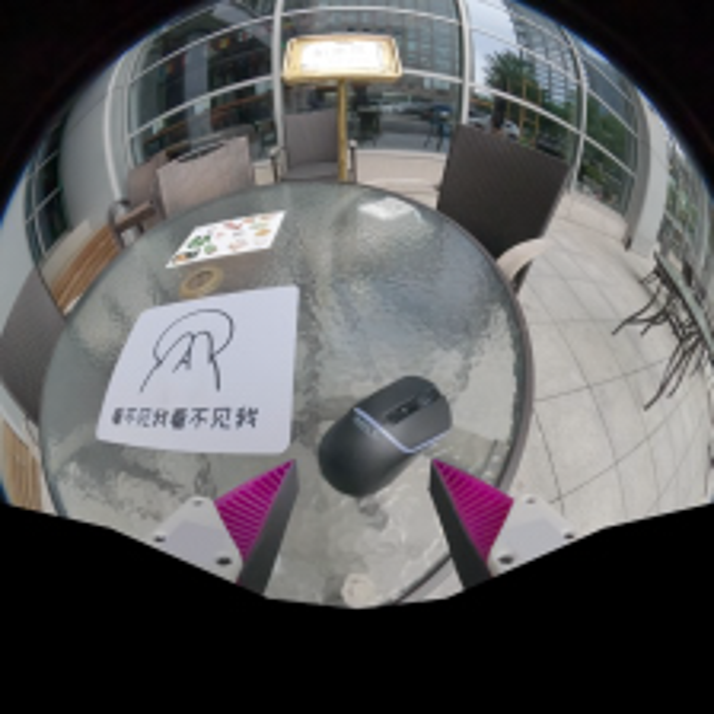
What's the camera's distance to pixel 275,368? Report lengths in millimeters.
around 269 millimeters
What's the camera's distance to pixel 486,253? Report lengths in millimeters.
around 400 millimeters
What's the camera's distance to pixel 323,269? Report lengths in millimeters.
around 369 millimeters
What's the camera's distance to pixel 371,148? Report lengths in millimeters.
around 2342 millimeters
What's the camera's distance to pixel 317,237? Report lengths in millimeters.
around 427 millimeters
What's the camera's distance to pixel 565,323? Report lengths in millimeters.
around 1383 millimeters
